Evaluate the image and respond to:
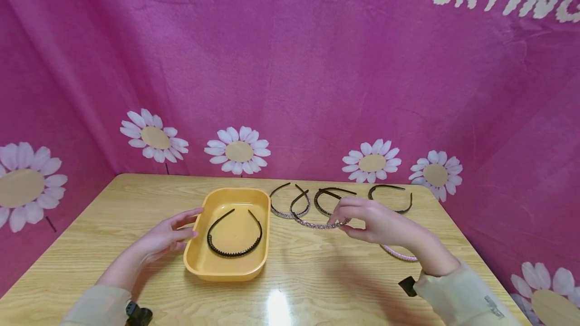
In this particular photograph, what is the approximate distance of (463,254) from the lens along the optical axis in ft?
1.782

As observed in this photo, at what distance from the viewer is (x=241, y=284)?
0.456 metres

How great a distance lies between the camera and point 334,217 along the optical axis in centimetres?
38.0

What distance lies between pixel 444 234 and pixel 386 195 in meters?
0.174

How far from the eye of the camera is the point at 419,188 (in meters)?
0.732

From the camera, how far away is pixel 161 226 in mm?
450

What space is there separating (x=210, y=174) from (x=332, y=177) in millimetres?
387

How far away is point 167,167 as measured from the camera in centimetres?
69.5

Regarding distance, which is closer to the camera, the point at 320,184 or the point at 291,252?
the point at 291,252

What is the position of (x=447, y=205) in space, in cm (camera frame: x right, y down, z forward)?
(46.7, 13.7, 65.8)

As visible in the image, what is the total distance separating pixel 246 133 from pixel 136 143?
12.03 inches

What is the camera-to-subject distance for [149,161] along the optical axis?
676mm

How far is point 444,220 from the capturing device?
636mm

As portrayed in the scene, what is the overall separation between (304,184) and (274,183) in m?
0.094

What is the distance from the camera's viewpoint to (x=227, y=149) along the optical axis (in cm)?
64.6

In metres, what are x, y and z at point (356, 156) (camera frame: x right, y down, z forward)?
(0.206, -0.023, 0.667)

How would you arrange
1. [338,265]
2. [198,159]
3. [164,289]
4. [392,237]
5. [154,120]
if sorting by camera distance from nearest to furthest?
[392,237]
[164,289]
[338,265]
[154,120]
[198,159]

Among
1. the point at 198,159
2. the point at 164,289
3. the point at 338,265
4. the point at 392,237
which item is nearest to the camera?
the point at 392,237

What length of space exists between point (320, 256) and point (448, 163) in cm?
47.7

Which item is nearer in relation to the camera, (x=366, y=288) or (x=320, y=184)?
(x=366, y=288)

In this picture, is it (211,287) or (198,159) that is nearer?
(211,287)

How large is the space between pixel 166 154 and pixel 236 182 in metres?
0.219

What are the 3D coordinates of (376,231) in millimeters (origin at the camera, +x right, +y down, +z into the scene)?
(137, 116, 345)
